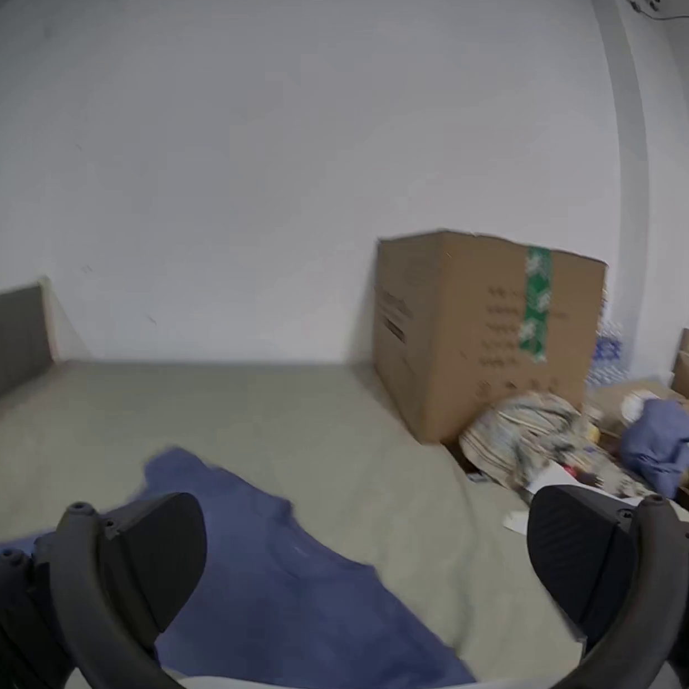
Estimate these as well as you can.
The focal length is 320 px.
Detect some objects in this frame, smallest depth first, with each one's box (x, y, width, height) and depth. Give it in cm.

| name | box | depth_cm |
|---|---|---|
| patterned cloth | [460, 393, 195, 106] | 60.7 |
| large cardboard box | [374, 231, 231, 211] | 67.8 |
| water bottle pack | [587, 321, 40, 67] | 135.5 |

